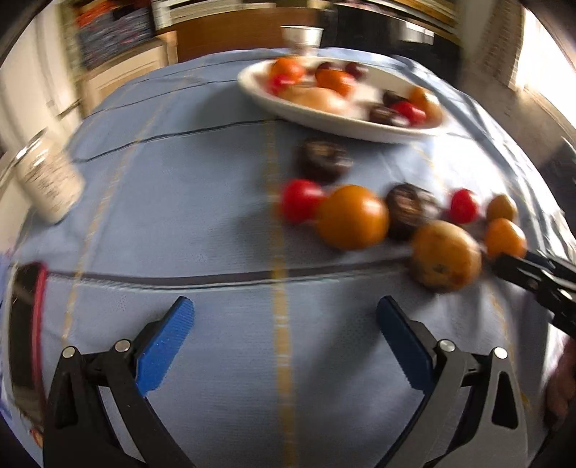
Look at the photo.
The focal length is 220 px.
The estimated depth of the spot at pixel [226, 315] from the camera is 11 cm.
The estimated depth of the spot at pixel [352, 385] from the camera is 9 cm.
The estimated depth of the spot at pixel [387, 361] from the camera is 9 cm.
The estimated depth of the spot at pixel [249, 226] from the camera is 14 cm.
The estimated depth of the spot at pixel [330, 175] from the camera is 15 cm.
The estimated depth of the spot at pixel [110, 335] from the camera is 10 cm.
